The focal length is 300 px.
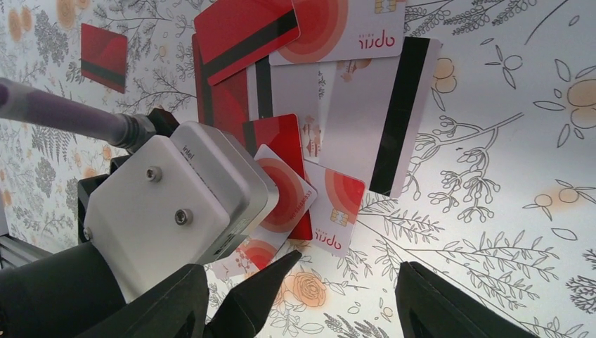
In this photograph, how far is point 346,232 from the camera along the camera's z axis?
7.55 inches

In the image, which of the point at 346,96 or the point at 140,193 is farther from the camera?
the point at 346,96

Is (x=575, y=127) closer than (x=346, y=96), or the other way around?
(x=575, y=127)

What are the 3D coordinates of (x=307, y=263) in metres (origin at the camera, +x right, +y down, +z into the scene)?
(0.006, 0.065, 0.212)

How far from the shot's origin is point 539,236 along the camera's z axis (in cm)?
13.9

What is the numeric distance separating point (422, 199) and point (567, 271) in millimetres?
69

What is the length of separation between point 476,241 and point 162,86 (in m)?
0.262

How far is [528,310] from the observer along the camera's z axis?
14.7 cm

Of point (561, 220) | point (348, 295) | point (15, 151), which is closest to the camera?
point (561, 220)

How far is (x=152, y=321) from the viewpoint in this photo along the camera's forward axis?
0.208 feet

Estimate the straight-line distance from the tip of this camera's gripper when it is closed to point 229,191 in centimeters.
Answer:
3.9

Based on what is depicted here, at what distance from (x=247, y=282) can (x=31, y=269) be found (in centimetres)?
8.7

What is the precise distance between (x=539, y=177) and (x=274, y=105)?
15.1 centimetres

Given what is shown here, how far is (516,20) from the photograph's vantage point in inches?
5.16

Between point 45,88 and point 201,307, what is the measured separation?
444mm

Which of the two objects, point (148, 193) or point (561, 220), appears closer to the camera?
point (148, 193)

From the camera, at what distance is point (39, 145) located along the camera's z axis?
0.423 metres

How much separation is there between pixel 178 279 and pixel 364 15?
158mm

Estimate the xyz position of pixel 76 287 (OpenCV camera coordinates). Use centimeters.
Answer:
(-8.8, 4.6, 11.8)

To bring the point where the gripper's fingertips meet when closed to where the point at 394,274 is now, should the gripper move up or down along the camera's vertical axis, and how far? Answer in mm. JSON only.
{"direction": "down", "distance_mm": 27}

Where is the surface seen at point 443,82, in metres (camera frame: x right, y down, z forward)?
(0.072, -0.044, 0.150)

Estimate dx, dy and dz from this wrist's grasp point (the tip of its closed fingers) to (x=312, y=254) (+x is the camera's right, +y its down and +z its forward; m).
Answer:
(0.007, 0.023, 0.113)

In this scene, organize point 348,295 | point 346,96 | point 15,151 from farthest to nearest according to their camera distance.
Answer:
point 15,151
point 348,295
point 346,96

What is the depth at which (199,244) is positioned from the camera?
0.357ft

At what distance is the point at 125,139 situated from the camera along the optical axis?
117 mm

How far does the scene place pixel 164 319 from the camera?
69mm

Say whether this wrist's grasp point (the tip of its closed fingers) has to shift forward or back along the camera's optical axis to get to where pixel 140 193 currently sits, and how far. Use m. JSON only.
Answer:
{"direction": "forward", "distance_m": 0.018}
